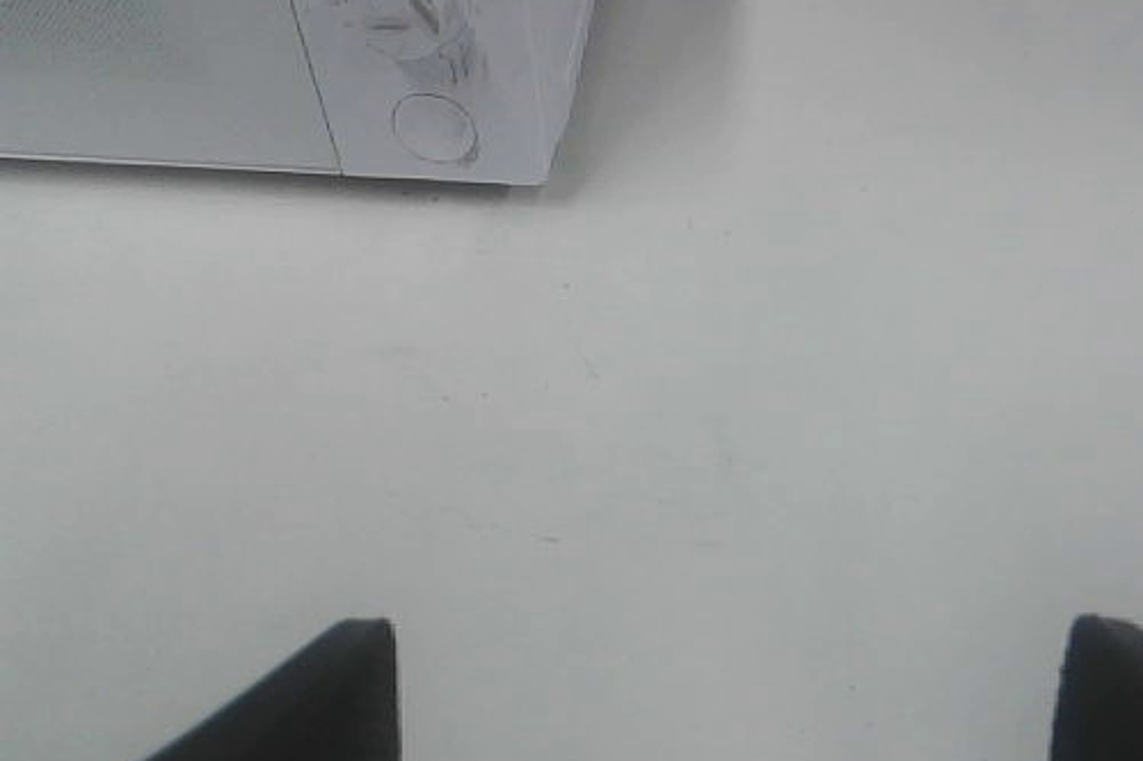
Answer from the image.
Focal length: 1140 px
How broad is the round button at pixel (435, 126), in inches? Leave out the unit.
1.4

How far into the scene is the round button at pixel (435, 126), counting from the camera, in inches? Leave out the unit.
19.4

